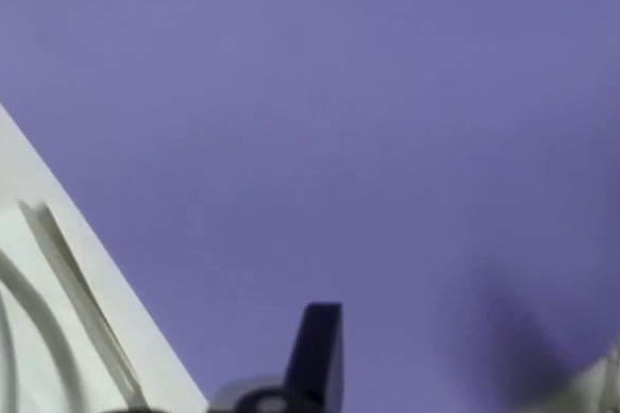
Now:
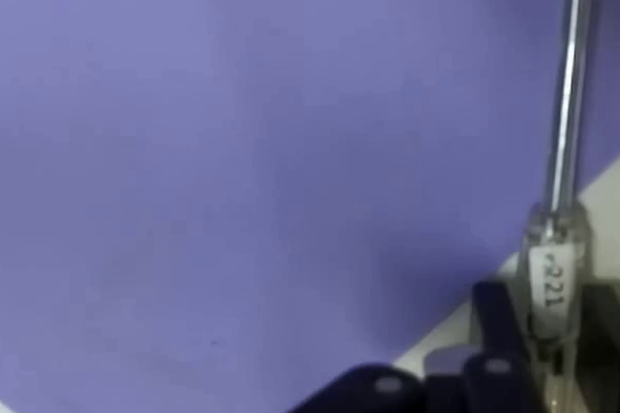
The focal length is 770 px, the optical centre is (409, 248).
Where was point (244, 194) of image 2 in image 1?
[418, 289]
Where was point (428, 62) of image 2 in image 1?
[557, 226]
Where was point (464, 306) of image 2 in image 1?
[552, 397]
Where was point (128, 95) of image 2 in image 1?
[359, 213]
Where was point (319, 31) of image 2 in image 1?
[490, 195]
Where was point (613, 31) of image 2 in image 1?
out of view
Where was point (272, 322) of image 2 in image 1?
[414, 383]
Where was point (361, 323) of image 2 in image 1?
[476, 395]
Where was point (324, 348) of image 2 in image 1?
[447, 409]
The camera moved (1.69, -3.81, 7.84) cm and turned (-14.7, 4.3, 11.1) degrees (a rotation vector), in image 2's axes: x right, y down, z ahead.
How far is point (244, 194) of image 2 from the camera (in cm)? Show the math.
Same point in image 1: (418, 289)
Lens distortion: small
Without the rotation = (418, 289) rotated by (14.7, -4.3, -11.1) degrees = (348, 93)
Parallax in x = 348 - 244 = 104 px
Pixels from centre = 348 - 409 = -61 px
Depth = (focal length * move right - pixels from centre * move ahead) / parallax = (770 * 1.69 - (-61) * 7.84) / 104 = (1301.3 - (-478.24)) / 104 = 1779.54 / 104 = 17.1 cm
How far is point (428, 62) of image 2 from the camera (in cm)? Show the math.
Same point in image 1: (557, 226)
Lens distortion: small
Without the rotation = (557, 226) rotated by (14.7, -4.3, -11.1) degrees = (476, 1)
Parallax in y = 1 - 62 = -61 px
Pixels from centre = 1 - 248 = -247 px
Depth = (focal length * move down - pixels from centre * move ahead) / parallax = (770 * (-3.81) - (-247) * 7.84) / (-61) = (-2933.7 - (-1936.48)) / (-61) = -997.22 / (-61) = 16.3 cm
